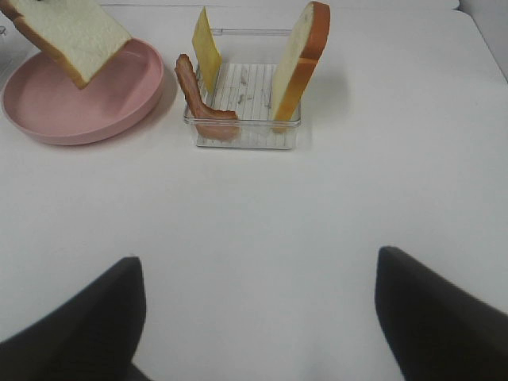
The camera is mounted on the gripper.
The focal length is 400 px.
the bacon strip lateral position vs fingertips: left: 3.1 cm
